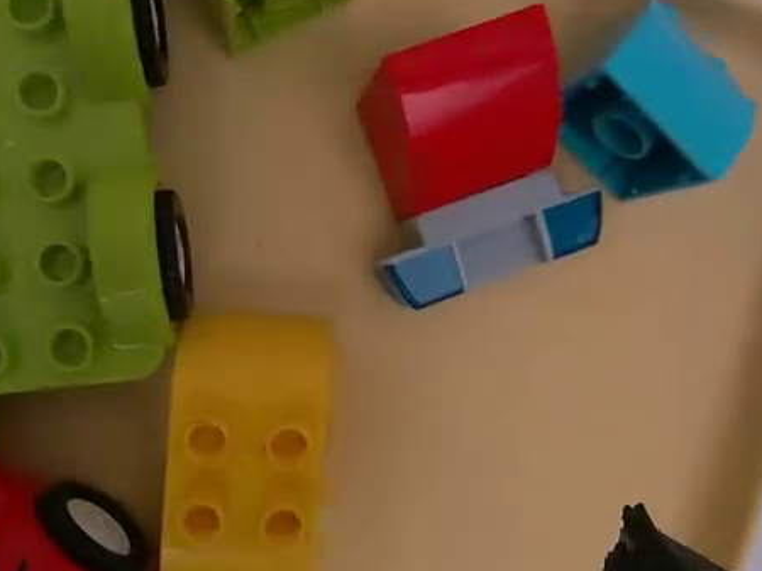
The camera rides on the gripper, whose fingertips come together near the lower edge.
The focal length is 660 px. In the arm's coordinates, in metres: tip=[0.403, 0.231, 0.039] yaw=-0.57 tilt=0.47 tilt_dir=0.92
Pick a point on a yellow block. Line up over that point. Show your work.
Yellow block: at (246, 456)
Spot straight below the gripper: (288, 492)
Gap right in the picture ≈ -0.009 m
Gap up in the picture ≈ 0.007 m
Picture right, in the arm's axes = (cos(yaw), sin(yaw)) = (cos(-0.57), sin(-0.57)) = (0.842, -0.540)
Picture up, in the arm's axes = (-sin(yaw), cos(yaw)) = (0.540, 0.842)
Move = gap right * picture right + gap up * picture up = -0.009 * (0.842, -0.540) + 0.007 * (0.540, 0.842) = (-0.004, 0.011) m
Goal = tip + move = (0.403, 0.231) + (-0.004, 0.011) = (0.399, 0.242) m
Distance to move = sqrt((-0.004)^2 + 0.011^2) = 0.012 m
Lined up already (within 0.02 m)? 0.012 < 0.02, so yes
